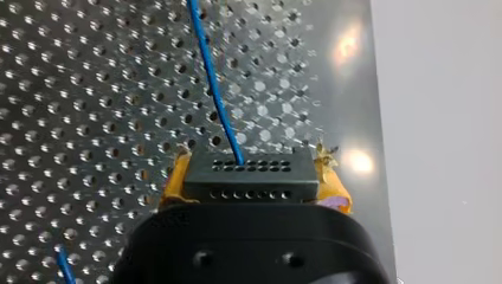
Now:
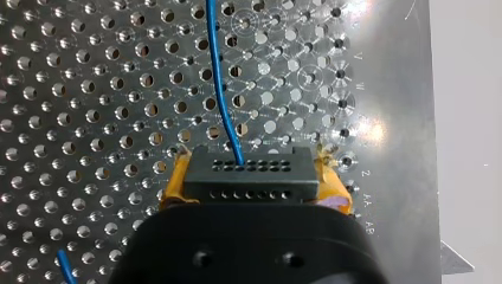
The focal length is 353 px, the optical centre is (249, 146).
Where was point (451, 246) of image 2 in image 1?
out of view
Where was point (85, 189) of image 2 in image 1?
[74, 196]
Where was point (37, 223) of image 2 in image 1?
[28, 227]
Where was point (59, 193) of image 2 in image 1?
[51, 199]
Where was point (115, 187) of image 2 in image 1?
[101, 193]
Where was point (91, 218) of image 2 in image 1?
[79, 221]
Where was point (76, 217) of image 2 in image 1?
[64, 220]
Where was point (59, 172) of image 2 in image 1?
[51, 180]
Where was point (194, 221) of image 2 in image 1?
on the gripper
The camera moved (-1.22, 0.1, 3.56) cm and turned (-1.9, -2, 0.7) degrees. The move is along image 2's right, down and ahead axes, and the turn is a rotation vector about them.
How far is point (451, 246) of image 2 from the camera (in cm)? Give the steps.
Match in image 1: out of view, so can't triangulate
Estimated depth ≈ 26.6 cm
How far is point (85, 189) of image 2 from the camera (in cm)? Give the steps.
Match in image 1: (74, 196)
Lens distortion: small
Without the rotation = (74, 196) rotated by (1.9, 2, -0.7) degrees = (90, 185)
Disparity in x = 90 - 85 = 5 px, too small to triangulate
Estimated depth ≈ 25.1 cm
